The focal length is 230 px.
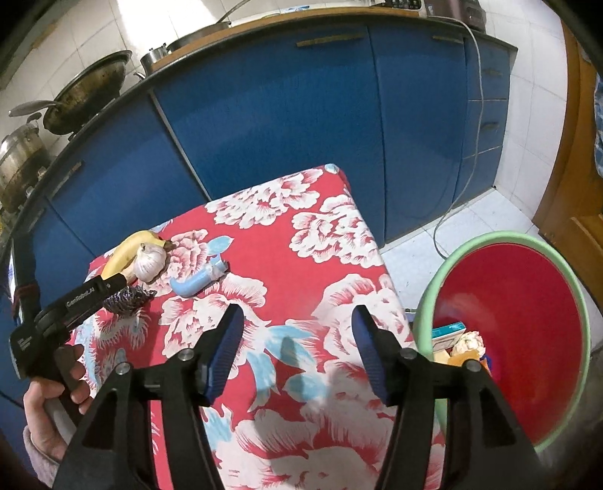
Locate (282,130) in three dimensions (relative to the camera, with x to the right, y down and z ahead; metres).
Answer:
(-0.036, -0.254, 0.447)

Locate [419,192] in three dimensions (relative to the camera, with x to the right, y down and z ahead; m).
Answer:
(0.416, -0.201, 0.711)

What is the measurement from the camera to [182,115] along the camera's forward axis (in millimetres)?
352

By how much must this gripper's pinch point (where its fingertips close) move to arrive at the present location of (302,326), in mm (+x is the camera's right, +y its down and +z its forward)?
(1, 26, 54)

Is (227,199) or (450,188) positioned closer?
(227,199)

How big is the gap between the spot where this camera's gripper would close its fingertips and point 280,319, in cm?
7.0

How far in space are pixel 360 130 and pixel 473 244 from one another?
414 mm

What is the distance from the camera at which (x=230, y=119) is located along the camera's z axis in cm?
39.4

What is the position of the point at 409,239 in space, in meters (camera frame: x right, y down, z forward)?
(0.439, -0.039, 0.851)

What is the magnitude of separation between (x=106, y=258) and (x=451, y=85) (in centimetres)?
100.9

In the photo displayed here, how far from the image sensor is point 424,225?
2.808 feet

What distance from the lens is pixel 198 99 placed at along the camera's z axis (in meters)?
0.343

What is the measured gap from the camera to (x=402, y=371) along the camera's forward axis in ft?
0.229

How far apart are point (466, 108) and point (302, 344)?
855mm

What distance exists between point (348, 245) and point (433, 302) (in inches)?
3.90

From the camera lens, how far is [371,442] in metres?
0.110

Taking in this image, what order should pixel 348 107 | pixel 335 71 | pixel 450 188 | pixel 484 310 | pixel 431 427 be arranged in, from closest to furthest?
pixel 431 427 → pixel 484 310 → pixel 335 71 → pixel 348 107 → pixel 450 188

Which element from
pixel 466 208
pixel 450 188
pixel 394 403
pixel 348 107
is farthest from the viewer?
pixel 466 208

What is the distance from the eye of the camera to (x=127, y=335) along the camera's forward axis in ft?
0.722

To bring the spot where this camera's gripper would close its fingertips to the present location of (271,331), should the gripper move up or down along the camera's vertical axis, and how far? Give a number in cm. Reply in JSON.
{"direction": "down", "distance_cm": 3.3}

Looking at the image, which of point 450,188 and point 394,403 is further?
point 450,188

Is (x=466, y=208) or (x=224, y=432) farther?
(x=466, y=208)

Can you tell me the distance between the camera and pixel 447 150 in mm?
621

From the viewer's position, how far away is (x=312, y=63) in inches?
14.02

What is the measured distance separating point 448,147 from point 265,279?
763mm

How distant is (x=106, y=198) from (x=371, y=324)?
578mm

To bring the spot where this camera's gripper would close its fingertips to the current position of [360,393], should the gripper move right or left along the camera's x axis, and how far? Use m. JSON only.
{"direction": "right", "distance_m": 0.042}
